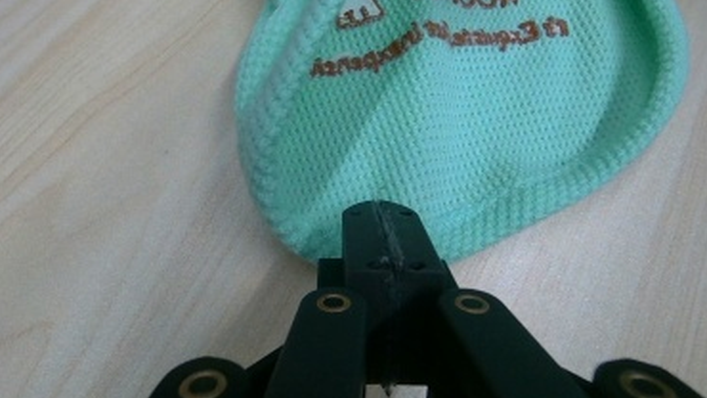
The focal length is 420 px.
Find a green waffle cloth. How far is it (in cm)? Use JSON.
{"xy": [459, 100], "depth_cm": 10.7}
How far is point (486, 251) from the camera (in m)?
0.105
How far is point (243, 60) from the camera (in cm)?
11.8
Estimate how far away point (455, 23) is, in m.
0.114
